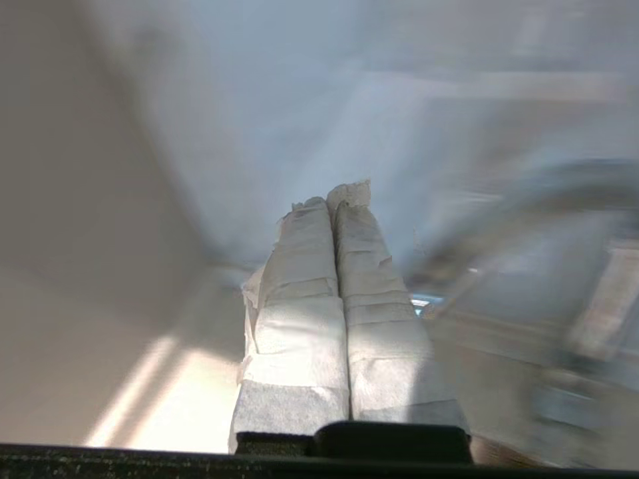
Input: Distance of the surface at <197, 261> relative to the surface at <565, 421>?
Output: roughly 16.9 in
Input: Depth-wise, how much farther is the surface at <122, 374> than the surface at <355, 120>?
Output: roughly 5.2 in
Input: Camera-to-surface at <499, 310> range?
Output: roughly 18.3 in
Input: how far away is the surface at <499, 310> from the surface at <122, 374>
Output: roughly 16.5 in
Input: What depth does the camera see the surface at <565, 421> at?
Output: roughly 14.3 in
